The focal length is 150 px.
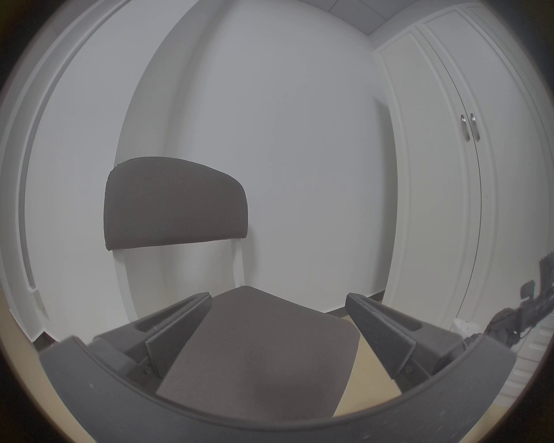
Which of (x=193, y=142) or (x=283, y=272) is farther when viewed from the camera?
(x=283, y=272)

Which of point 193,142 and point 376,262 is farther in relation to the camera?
point 376,262

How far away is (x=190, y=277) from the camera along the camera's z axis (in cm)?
53.7

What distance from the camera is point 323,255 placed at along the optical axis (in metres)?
0.740

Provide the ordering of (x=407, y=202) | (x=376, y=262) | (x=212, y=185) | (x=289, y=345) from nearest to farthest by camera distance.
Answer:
(x=289, y=345)
(x=212, y=185)
(x=407, y=202)
(x=376, y=262)

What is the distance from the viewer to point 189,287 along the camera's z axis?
537 millimetres

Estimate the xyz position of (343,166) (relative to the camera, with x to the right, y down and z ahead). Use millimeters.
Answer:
(361, -304, 742)

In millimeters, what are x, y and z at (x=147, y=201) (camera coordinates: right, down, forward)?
(-265, -42, 244)

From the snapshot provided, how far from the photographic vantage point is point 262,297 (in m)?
0.394

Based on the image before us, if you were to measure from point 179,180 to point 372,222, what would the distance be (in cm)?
99.5

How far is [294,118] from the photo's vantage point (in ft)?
2.073

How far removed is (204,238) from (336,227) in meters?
0.639

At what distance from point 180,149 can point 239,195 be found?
1.116 ft

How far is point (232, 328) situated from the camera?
0.263m

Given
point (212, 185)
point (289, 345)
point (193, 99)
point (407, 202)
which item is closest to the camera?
point (289, 345)

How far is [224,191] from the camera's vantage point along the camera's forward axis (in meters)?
0.408

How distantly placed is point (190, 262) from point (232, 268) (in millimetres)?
175

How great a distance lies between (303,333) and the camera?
260 millimetres

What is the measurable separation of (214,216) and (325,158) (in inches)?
23.97

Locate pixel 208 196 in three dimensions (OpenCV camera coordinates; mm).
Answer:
(-180, -66, 365)

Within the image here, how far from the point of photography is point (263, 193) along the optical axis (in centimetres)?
61.9

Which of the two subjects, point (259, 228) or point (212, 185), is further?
point (259, 228)

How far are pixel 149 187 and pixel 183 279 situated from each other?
43.3 centimetres
